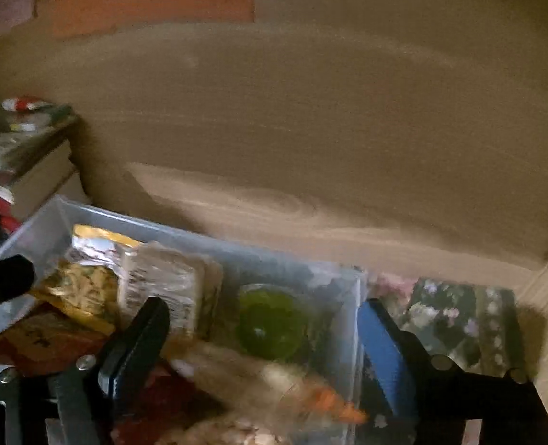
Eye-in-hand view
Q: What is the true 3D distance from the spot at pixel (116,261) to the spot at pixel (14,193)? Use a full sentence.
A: The vector from the spot at pixel (116,261) to the spot at pixel (14,193) has a length of 144 mm.
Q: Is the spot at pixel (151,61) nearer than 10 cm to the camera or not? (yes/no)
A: no
